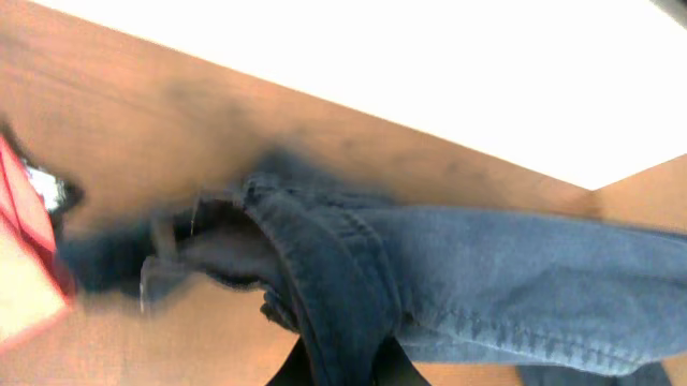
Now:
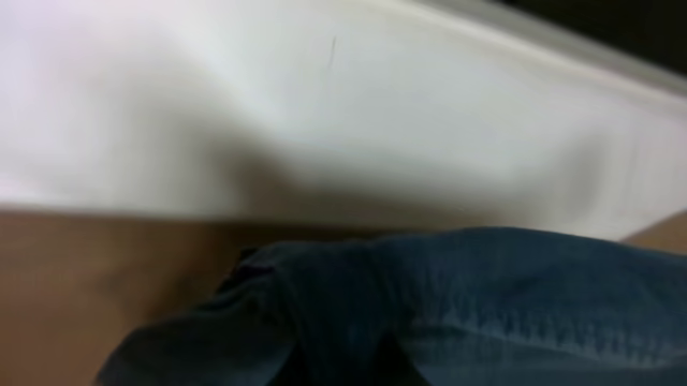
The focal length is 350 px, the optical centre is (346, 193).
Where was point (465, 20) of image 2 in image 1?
out of view
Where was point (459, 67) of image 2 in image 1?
out of view
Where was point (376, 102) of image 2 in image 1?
out of view
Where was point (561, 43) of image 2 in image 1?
out of view
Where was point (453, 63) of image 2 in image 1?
out of view
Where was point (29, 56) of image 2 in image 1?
out of view
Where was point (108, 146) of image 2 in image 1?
out of view
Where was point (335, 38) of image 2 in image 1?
out of view
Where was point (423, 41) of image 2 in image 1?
out of view
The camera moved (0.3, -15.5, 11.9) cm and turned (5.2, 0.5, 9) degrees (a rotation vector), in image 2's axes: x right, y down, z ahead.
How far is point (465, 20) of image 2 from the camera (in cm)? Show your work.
In image 1: out of view, so can't triangulate
Depth by eye ≈ 32.1 cm
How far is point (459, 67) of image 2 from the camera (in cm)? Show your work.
In image 1: out of view, so can't triangulate
Depth by eye ≈ 35.7 cm
